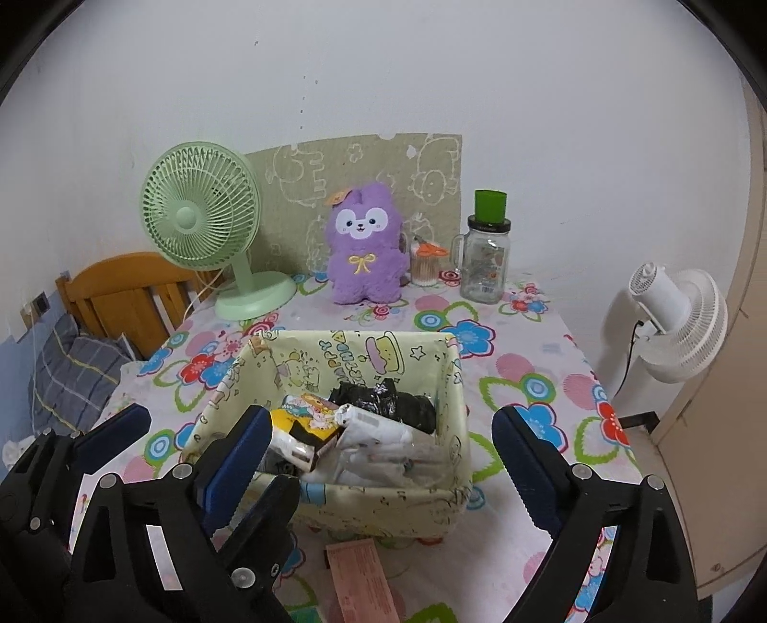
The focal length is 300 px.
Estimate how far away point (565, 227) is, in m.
0.521
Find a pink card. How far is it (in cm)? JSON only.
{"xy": [362, 580], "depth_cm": 16.1}
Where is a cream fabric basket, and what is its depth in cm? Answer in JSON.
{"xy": [384, 503], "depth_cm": 14.2}
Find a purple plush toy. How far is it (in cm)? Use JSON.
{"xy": [367, 249], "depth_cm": 47.0}
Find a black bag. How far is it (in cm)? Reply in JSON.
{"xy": [384, 400], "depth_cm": 25.5}
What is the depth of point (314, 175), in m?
0.513
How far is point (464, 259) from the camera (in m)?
0.465
